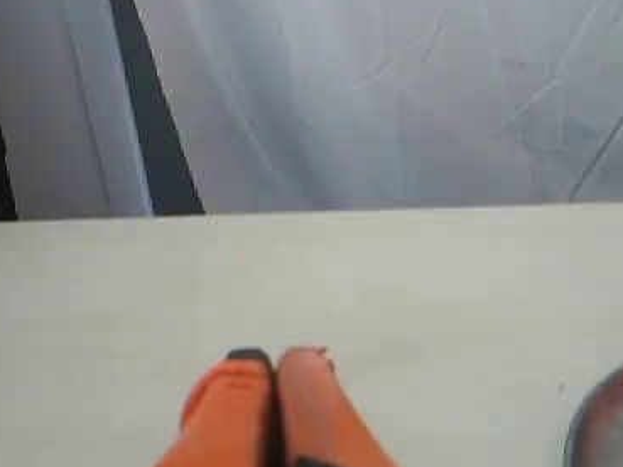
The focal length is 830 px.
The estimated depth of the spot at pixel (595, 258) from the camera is 63.1 cm.
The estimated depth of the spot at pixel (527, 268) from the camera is 62.7 cm.
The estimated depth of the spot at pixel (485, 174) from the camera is 87.8 cm.
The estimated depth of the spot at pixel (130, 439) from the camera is 49.3 cm.
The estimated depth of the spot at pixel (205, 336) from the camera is 58.4 cm.
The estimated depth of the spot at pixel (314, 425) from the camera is 9.3 cm.
